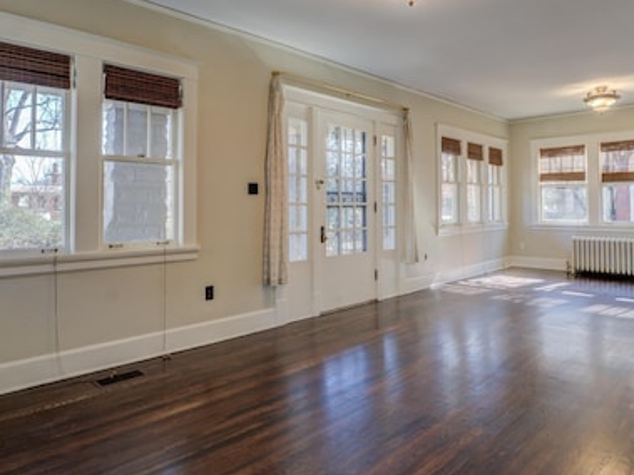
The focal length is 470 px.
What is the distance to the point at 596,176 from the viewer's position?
7728mm

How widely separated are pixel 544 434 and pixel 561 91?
5.38m

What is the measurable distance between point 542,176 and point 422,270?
11.4 feet

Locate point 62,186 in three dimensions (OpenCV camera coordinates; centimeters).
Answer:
(-180, -38, 342)

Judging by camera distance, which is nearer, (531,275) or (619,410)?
(619,410)

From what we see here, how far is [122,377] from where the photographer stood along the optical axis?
3.53 m

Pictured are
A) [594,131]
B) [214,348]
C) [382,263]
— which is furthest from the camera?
[594,131]

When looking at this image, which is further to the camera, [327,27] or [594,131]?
[594,131]

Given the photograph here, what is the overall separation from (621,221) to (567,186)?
1024mm

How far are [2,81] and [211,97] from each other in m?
1.55

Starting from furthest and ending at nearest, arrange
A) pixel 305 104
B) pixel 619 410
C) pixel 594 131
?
pixel 594 131 > pixel 305 104 > pixel 619 410

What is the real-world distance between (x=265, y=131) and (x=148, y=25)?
137cm

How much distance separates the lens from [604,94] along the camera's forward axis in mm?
6034

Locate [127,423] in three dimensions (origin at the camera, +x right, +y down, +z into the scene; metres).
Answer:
(-1.05, 1.03, 2.82)

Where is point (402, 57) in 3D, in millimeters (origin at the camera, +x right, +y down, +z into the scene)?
(946, -1989, 4995)

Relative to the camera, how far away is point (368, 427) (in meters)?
2.70

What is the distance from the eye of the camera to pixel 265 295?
186 inches

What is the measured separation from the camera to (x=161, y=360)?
388 cm

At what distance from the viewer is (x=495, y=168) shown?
8.39 m

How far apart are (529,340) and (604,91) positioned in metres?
3.96

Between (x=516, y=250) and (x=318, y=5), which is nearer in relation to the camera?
(x=318, y=5)

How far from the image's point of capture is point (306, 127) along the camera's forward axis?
504 centimetres

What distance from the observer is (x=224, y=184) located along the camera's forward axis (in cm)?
431
